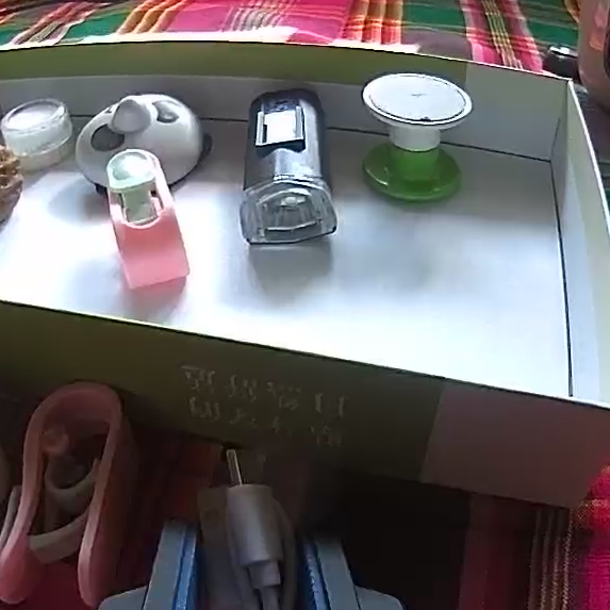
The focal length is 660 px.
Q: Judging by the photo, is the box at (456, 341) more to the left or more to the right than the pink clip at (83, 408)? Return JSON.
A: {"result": "right"}
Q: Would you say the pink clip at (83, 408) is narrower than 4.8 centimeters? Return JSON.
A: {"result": true}
